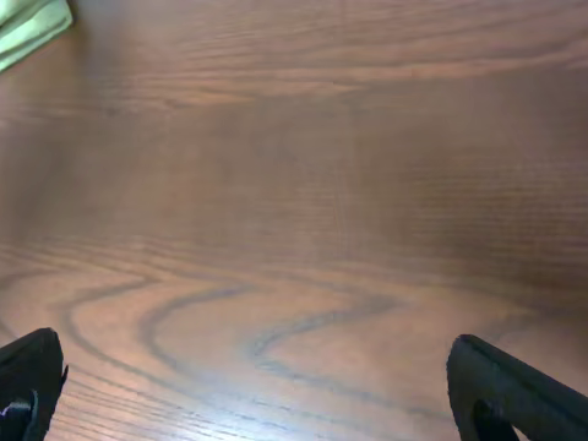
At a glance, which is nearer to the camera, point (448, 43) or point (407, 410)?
point (407, 410)

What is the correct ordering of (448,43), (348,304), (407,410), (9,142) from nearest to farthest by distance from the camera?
(407,410)
(348,304)
(448,43)
(9,142)

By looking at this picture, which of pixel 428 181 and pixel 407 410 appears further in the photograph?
pixel 428 181

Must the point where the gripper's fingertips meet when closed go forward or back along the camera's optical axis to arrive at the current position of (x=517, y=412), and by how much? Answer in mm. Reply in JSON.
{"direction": "back", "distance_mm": 18}

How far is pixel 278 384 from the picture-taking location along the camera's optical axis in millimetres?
277

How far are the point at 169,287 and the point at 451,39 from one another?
1.022ft

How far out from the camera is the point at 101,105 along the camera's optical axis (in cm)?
43.4

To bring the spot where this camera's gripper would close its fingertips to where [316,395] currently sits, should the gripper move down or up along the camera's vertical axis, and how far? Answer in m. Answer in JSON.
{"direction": "down", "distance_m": 0.082}

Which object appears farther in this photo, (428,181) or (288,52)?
(288,52)

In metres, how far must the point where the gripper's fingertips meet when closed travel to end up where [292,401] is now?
0.197

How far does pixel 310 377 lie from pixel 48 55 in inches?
20.93

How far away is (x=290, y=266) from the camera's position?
1.003 feet

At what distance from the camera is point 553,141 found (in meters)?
0.289

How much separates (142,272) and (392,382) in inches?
8.60

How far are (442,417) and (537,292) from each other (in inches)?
3.75

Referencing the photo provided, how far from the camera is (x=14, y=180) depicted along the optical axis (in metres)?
0.431

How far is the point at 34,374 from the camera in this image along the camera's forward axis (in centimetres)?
7.9

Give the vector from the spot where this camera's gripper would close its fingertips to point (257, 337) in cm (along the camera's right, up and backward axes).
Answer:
(-1.7, -5.2, -19.8)

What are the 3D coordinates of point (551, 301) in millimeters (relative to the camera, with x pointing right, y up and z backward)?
(153, -49, -254)

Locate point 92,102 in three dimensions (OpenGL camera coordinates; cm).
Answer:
(-23.7, 13.9, -44.2)

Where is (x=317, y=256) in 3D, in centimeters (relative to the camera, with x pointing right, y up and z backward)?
(1.7, -2.7, -30.3)

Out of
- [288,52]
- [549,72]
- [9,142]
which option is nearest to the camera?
[549,72]

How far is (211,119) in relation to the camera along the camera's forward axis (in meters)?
0.381

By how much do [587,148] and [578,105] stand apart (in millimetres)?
34

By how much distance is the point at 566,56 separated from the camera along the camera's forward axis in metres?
0.309

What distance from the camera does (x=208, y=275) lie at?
32.1 centimetres

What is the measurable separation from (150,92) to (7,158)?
20.5cm
